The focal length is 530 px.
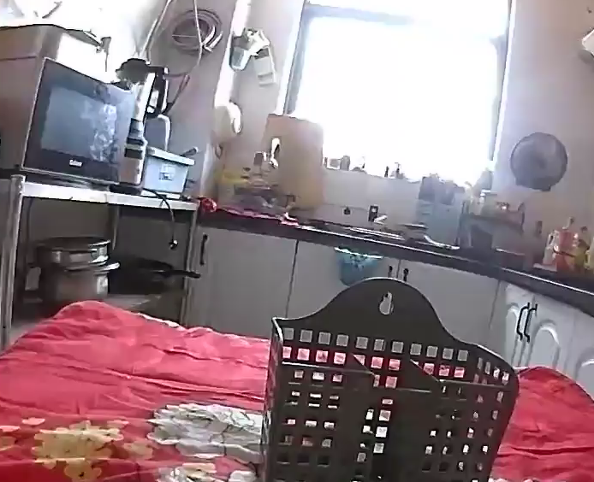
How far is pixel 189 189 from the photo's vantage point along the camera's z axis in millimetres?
2226

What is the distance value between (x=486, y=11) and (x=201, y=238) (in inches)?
79.75

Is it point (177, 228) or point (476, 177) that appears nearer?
point (177, 228)

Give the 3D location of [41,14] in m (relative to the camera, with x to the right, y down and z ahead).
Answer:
(-0.769, -0.741, 1.392)

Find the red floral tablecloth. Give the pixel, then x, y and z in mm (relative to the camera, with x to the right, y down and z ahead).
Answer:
(103,389), at (-192, 139, 480)

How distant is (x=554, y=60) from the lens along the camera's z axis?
8.316 ft

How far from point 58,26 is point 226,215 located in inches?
46.25

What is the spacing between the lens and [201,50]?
2305 mm

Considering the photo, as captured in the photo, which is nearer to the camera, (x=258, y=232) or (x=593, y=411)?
(x=593, y=411)

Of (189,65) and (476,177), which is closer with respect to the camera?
(189,65)

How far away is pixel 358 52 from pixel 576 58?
1.202 m

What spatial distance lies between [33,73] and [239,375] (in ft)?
2.855

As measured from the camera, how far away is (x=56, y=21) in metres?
1.484

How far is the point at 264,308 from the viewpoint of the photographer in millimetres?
2148

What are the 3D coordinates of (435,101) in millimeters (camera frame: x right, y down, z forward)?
(720, -769, 2697)

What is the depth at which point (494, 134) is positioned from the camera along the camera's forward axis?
8.629 feet

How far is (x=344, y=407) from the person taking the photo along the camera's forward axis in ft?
1.085

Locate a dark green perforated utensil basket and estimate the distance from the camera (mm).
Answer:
(383,413), 342 mm

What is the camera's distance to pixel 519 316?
5.294 feet
